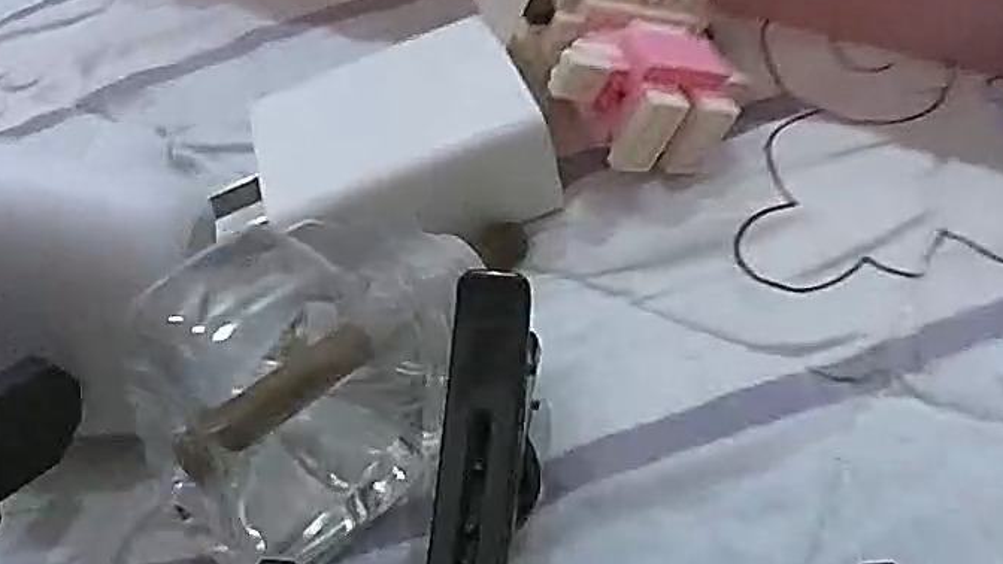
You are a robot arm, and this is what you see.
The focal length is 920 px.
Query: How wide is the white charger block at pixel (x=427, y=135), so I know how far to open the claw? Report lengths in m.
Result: The estimated width of the white charger block at pixel (x=427, y=135) is 0.049 meters.
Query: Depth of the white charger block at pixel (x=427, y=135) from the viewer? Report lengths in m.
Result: The scene depth at the white charger block at pixel (x=427, y=135) is 0.150 meters.
